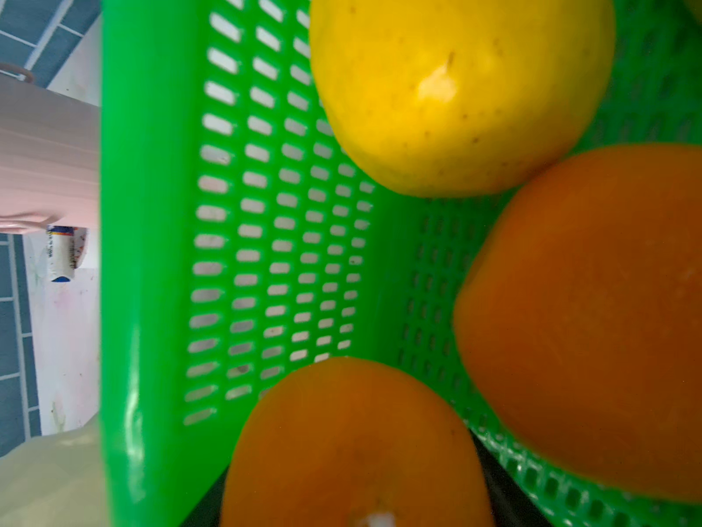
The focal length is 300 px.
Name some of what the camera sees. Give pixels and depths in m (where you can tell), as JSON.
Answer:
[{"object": "yellow fruit", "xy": [454, 91], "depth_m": 0.063}, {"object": "orange fruit", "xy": [353, 447]}]

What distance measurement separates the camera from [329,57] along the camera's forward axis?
0.07 meters

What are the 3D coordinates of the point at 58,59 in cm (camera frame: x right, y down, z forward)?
(-40.4, -26.3, 43.0)

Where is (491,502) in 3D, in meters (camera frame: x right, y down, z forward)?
(0.031, 0.049, 0.062)

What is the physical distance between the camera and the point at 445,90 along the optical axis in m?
0.06

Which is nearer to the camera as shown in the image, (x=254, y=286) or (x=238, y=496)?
(x=238, y=496)

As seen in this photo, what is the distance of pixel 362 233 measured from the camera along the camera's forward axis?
124 millimetres

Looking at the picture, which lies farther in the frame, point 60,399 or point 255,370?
point 60,399

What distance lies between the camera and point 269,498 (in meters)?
0.06

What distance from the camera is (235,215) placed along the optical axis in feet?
0.28

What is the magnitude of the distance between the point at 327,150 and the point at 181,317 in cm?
6.6

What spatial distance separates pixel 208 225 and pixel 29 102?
209mm

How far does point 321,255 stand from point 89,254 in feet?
1.02

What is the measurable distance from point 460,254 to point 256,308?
8.1cm

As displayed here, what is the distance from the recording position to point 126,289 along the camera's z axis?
0.239 ft

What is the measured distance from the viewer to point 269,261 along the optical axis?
0.317 ft

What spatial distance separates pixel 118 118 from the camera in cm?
6.9

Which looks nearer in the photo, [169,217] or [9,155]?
[169,217]
